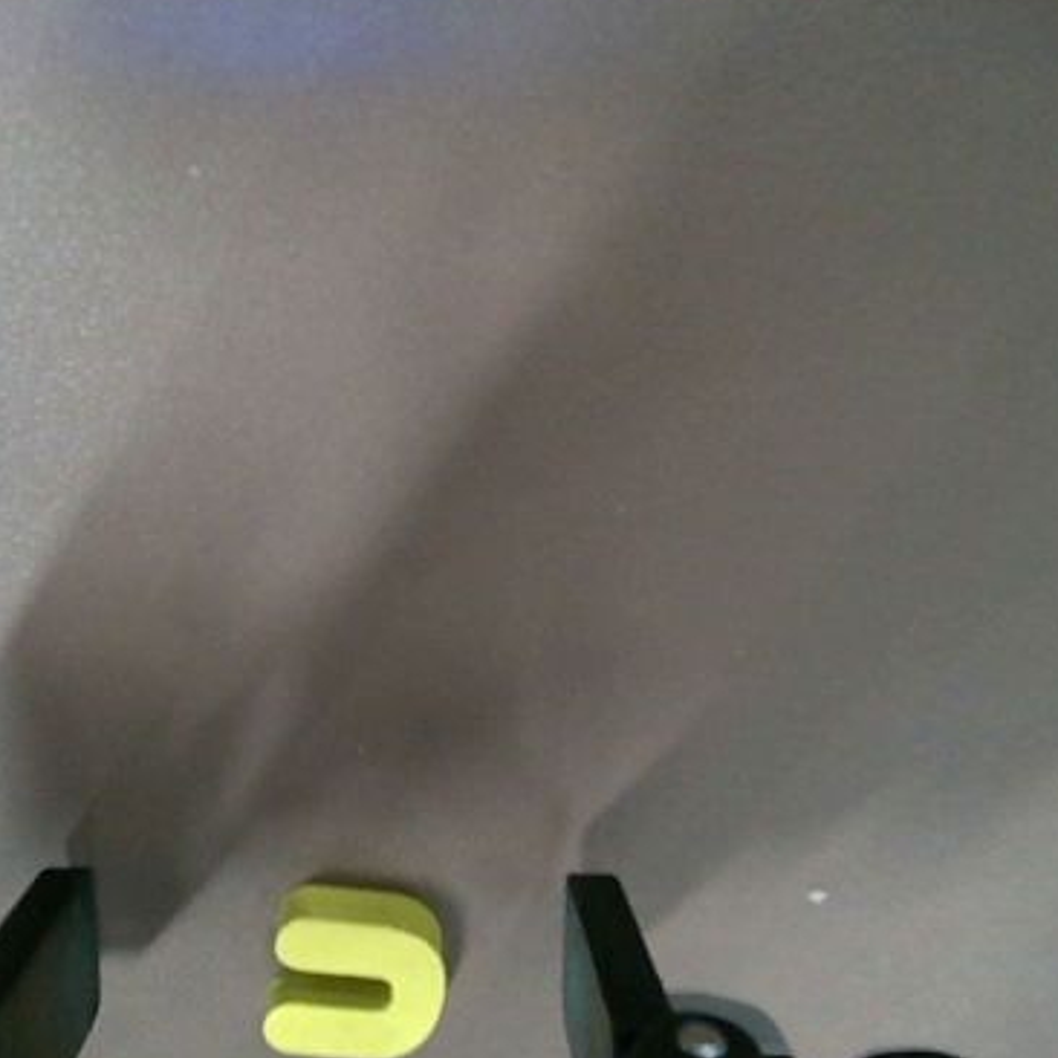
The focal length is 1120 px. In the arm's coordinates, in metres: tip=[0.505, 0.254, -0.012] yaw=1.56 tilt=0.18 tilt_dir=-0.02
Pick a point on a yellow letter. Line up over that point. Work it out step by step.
Yellow letter: at (357, 995)
Going straight down, the gripper lands at: (338, 923)
Gap right in the picture ≈ 0.003 m
Gap up in the picture ≈ -0.005 m
Picture right, in the arm's axes = (cos(yaw), sin(yaw)) = (cos(1.56), sin(1.56)) = (0.011, 1.000)
Picture up, in the arm's axes = (-sin(yaw), cos(yaw)) = (-1.000, 0.011)
Move = gap right * picture right + gap up * picture up = 0.003 * (0.011, 1.000) + (-0.005) * (-1.000, 0.011) = (0.005, 0.003) m
Target = tip + move = (0.505, 0.254) + (0.005, 0.003) = (0.510, 0.257) m
Distance to move = sqrt(0.005^2 + 0.003^2) = 0.006 m
Lined up to begin with (within 0.02 m)? 0.006 < 0.02, so yes
